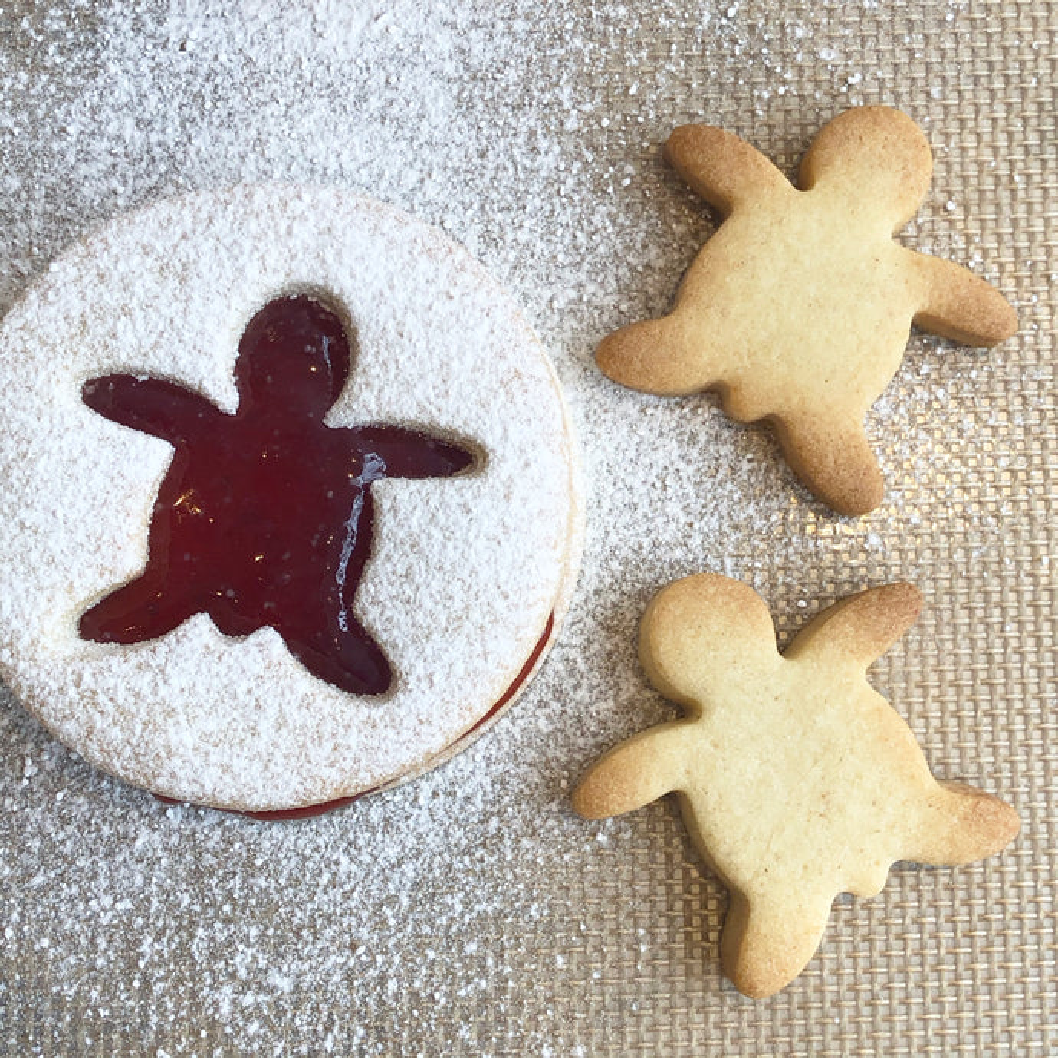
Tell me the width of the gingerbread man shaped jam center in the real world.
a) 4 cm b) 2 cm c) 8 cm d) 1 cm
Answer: a
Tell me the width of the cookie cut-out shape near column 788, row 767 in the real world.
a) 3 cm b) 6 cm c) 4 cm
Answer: c
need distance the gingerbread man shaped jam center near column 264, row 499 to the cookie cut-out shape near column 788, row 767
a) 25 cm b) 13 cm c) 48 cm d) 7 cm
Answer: d
